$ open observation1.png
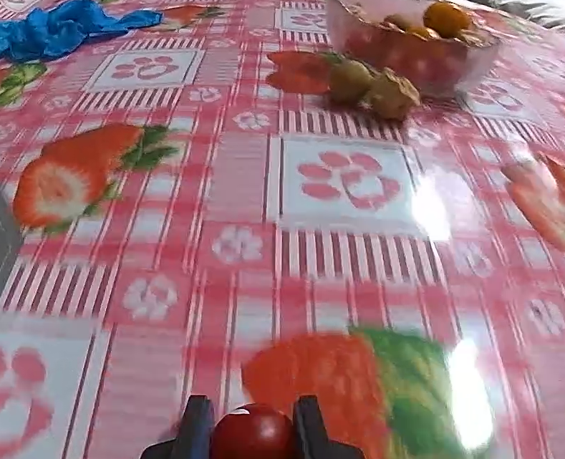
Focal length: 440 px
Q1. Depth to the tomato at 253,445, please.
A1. 0.100 m.

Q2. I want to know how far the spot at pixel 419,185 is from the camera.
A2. 0.210 m.

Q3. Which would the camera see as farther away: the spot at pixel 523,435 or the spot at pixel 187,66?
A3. The spot at pixel 187,66.

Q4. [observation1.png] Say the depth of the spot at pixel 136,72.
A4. 0.286 m.

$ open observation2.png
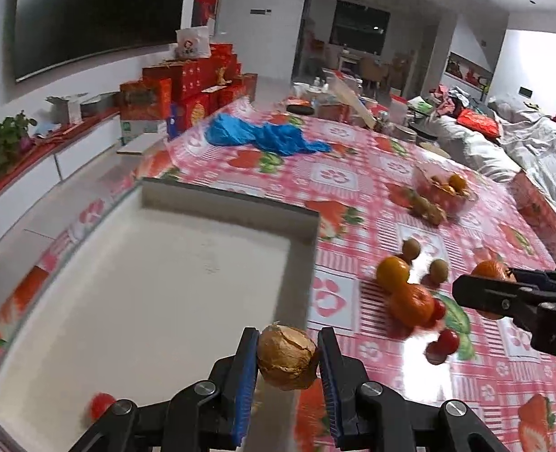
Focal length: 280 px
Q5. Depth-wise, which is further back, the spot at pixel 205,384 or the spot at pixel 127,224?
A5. The spot at pixel 127,224.

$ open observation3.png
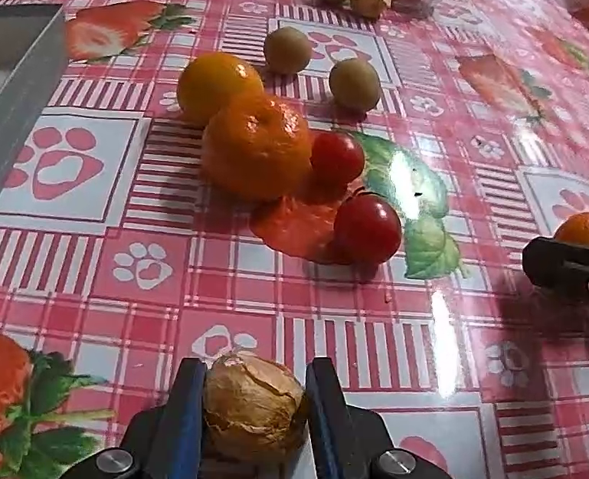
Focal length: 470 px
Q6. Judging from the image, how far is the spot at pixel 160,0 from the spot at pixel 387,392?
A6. 0.280 m.

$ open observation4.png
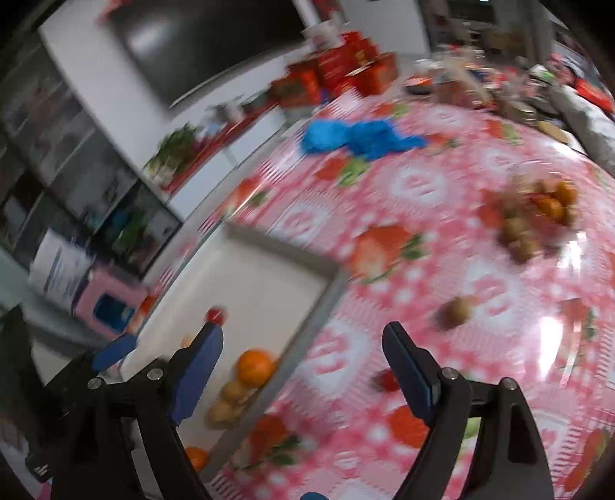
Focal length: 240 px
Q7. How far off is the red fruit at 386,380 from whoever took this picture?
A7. 0.176 m.

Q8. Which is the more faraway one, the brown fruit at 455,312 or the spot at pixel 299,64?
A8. The spot at pixel 299,64.

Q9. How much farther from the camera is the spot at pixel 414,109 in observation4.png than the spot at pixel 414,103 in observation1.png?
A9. 0.157 m.

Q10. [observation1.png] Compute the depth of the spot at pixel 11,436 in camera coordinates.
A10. 0.110 m.

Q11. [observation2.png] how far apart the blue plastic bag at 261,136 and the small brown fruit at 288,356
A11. 0.460 m.

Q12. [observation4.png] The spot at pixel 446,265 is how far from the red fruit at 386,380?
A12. 0.129 m.

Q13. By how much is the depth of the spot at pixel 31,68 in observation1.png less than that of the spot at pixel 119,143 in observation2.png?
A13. 1.445 m.

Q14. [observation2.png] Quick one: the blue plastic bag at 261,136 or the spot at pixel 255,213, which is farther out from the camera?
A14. The blue plastic bag at 261,136.

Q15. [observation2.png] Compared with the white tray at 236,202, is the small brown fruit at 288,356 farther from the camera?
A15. No.

